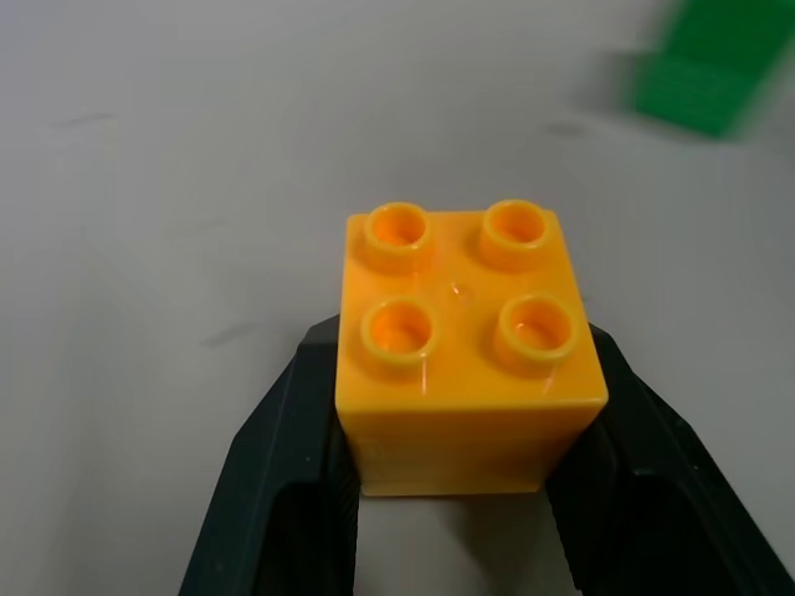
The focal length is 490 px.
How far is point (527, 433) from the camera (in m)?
0.066
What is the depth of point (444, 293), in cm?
7.1
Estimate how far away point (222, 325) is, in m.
0.104
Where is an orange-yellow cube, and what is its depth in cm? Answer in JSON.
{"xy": [470, 381], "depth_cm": 6.2}
